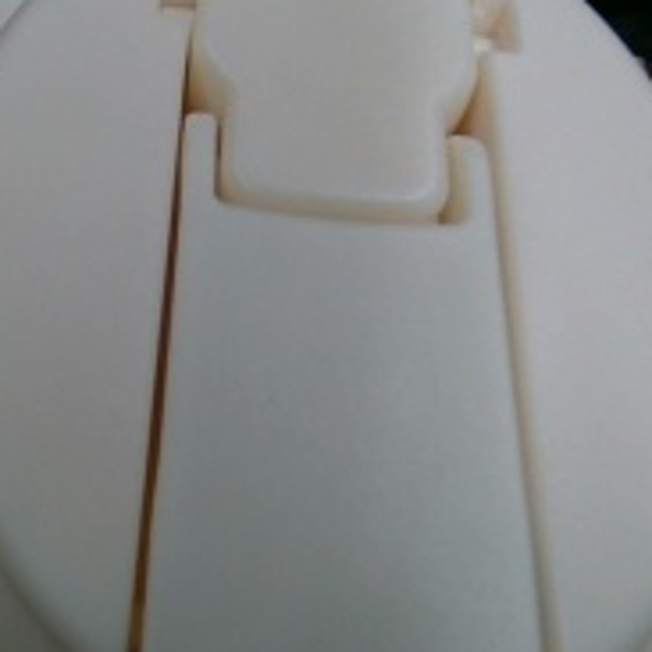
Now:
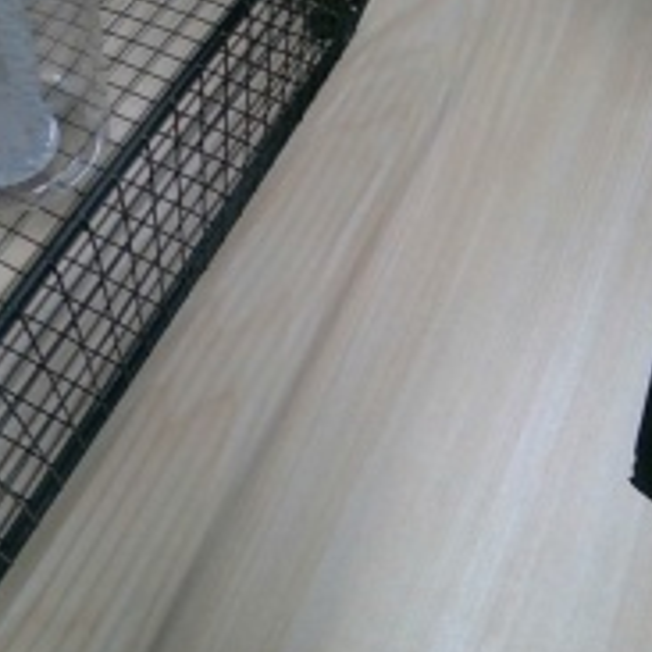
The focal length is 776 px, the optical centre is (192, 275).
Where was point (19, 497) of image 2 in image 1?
out of view
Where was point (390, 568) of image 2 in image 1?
out of view
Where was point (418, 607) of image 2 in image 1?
out of view
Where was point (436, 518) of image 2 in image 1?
out of view
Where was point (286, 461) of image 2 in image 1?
out of view
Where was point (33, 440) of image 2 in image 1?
out of view
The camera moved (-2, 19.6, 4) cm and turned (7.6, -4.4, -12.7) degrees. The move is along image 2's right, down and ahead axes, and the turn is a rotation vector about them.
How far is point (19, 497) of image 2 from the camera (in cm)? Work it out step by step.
In image 1: out of view, so can't triangulate
Depth ~ 23.8 cm
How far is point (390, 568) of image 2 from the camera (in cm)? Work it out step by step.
In image 1: out of view, so can't triangulate
Depth ~ 23.3 cm
